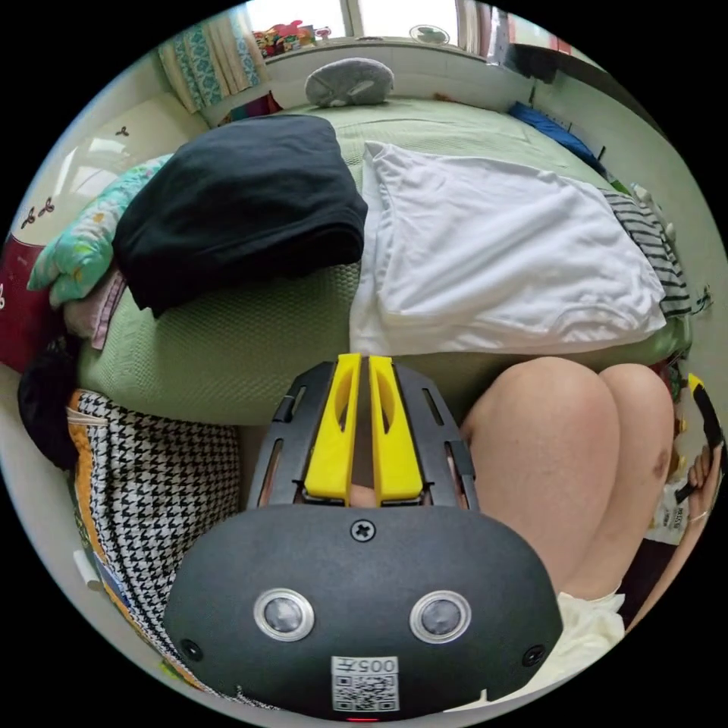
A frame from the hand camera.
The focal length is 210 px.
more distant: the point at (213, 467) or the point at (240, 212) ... The point at (213, 467).
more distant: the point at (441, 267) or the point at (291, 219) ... The point at (441, 267).
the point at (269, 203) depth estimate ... 14.0 cm.
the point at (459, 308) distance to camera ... 17.1 cm.
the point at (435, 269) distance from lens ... 17.5 cm.
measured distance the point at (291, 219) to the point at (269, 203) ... 3.1 cm.
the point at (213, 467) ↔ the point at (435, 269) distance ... 61.7 cm.
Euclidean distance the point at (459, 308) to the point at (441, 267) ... 4.3 cm.
